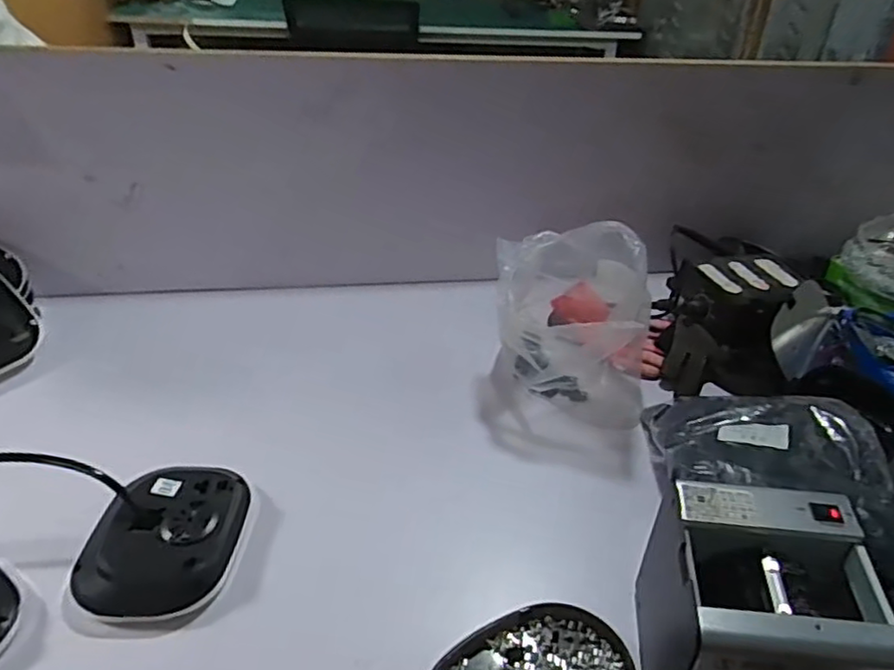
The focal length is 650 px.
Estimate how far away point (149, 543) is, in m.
0.521
